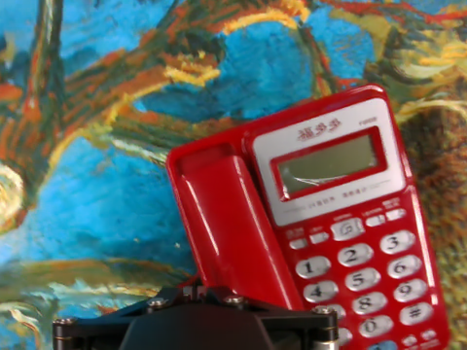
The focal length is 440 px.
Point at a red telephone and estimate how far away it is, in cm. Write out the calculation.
Position in the image: (295, 190)
Edge pixels: (201, 278), (421, 211)
Apparent span = √((421 - 201)² + (278 - 211)²) = 230 px
Physical span ≈ 16.2 cm
Distance from the camera = focal length · physical span / apparent span = 440 · 16.2 / 230 = 31.0 cm
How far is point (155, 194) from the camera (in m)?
0.371
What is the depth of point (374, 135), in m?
0.301
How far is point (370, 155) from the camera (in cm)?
30.3
